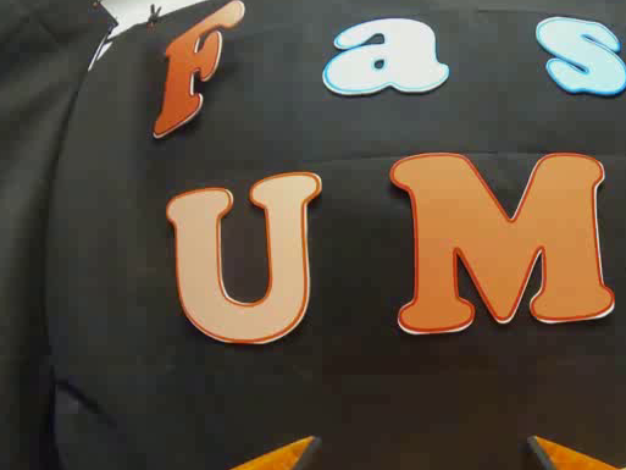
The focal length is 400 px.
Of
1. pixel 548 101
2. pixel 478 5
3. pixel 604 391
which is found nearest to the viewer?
pixel 604 391

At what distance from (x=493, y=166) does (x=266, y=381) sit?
578 millimetres

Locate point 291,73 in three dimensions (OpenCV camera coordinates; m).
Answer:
(-0.064, -0.373, 0.746)

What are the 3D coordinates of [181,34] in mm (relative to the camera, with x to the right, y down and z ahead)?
(-384, -590, 862)

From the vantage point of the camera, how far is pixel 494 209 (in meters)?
0.587

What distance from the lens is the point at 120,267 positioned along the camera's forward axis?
720 mm

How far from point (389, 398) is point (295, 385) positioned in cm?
16.3

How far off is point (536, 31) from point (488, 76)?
8.15 inches

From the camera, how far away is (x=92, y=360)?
0.632 meters

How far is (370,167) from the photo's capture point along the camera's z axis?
66.3cm

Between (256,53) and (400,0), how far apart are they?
1.127ft

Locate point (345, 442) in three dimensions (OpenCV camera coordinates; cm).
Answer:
(3.7, 40.5, 59.1)

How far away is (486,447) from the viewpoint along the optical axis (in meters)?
0.535

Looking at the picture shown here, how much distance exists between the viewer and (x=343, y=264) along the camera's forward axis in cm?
64.1

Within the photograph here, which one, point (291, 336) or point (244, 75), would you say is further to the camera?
point (244, 75)

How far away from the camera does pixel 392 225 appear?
63.3 cm

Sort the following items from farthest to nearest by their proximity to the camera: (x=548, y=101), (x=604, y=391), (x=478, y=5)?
(x=478, y=5) → (x=548, y=101) → (x=604, y=391)

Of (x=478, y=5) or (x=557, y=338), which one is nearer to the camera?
(x=557, y=338)

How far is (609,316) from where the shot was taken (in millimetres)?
511

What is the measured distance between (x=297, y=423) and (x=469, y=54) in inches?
33.66

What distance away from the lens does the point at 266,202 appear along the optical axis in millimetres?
696

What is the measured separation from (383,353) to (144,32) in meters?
1.126

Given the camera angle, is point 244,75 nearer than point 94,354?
No
